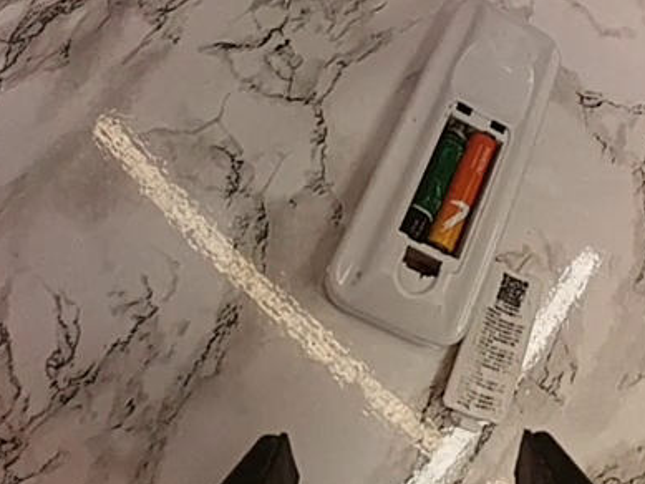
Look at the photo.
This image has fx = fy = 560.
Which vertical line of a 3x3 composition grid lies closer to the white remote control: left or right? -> right
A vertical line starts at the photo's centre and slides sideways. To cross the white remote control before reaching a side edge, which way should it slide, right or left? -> right
